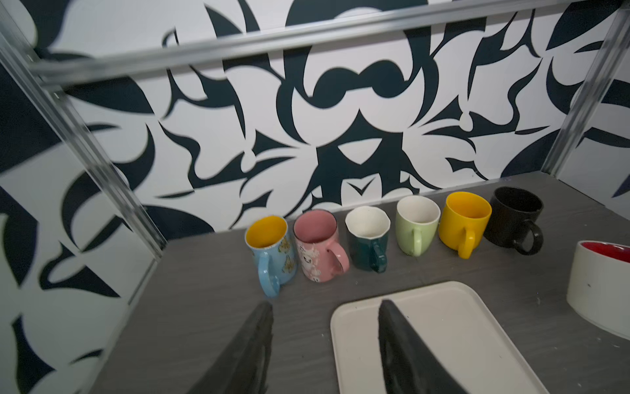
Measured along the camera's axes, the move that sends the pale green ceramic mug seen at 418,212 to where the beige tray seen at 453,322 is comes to 1.3 cm to the right, 16.3 cm down and 10.6 cm back.
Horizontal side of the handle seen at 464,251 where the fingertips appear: left
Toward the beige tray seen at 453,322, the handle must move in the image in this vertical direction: down.
